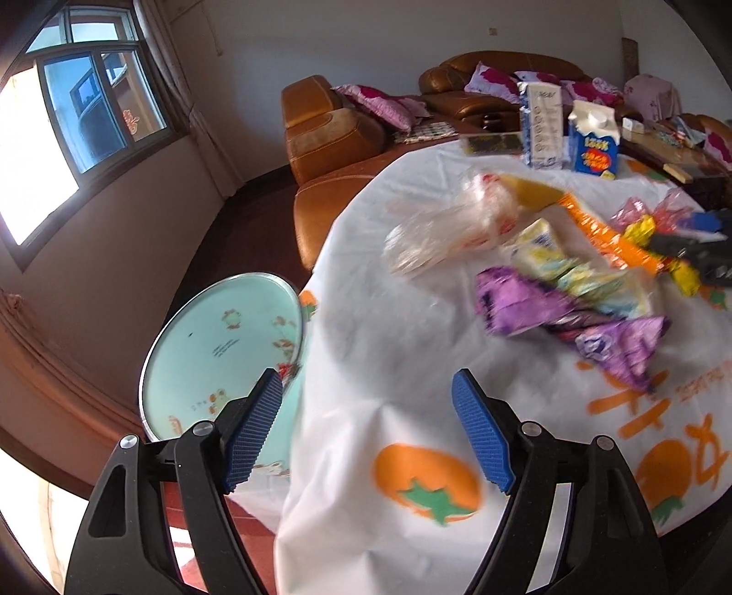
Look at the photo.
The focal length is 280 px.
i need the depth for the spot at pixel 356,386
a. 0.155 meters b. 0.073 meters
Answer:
a
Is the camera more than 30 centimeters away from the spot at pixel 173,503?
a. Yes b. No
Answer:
a
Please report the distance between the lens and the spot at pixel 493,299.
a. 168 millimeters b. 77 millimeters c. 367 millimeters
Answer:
a
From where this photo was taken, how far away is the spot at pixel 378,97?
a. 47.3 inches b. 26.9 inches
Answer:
a
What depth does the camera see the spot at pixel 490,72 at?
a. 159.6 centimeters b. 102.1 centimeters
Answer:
a
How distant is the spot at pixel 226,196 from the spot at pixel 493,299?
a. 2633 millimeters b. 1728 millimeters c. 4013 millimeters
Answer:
a
